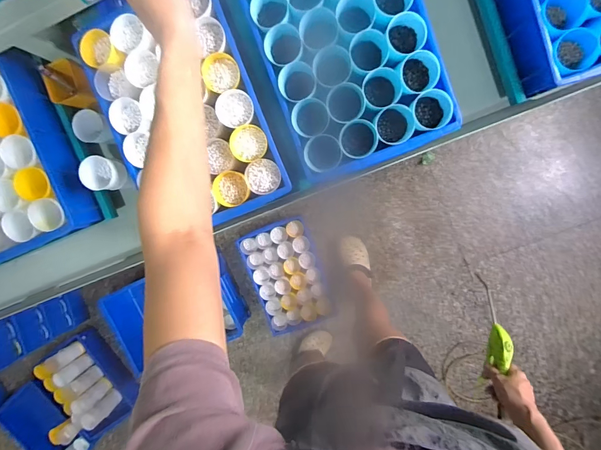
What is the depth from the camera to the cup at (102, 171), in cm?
66.2
